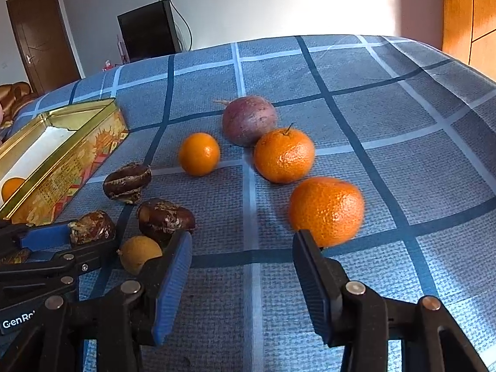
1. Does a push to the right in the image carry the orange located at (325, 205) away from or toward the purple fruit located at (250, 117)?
Away from
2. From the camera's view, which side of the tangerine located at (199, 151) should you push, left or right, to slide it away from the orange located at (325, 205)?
Right
